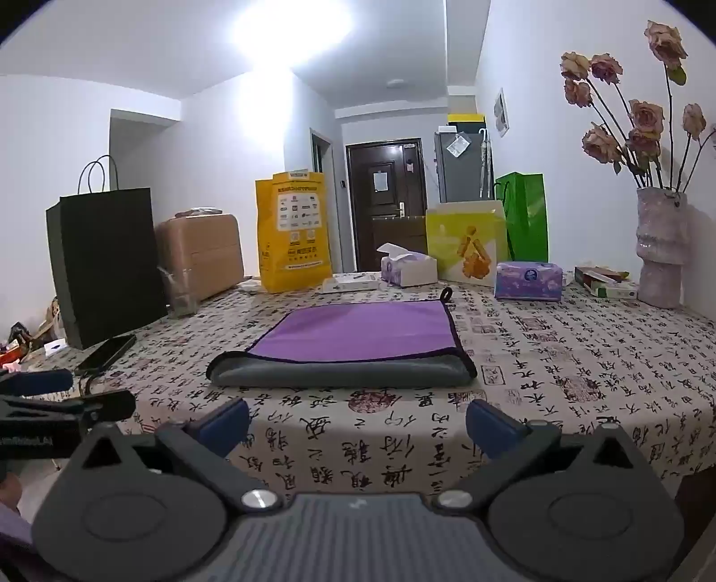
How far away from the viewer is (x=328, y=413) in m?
0.288

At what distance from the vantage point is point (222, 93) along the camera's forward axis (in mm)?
2747

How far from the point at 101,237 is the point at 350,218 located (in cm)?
477.1

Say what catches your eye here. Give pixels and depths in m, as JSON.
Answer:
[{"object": "grey fridge", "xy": [461, 161], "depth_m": 2.955}, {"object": "tan suitcase", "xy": [202, 255], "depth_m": 0.798}, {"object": "dark entrance door", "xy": [385, 202], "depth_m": 4.909}, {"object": "table", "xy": [582, 358], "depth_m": 0.332}]

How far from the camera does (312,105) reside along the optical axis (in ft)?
11.469

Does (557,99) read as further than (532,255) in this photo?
Yes

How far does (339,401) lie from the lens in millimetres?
308

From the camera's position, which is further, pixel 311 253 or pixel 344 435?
pixel 311 253

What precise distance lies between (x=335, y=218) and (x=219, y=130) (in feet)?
6.727

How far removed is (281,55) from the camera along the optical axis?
2457mm

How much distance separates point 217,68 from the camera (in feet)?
7.921

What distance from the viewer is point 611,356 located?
32.3cm

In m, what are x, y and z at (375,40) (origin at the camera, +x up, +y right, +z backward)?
(2.704, 0.141, -2.332)

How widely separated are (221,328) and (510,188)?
0.712 meters

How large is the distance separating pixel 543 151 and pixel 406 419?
1.725 meters

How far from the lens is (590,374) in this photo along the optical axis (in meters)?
0.296

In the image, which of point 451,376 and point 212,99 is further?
point 212,99

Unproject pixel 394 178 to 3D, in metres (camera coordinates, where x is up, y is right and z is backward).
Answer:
(2.202, 0.514, -4.767)
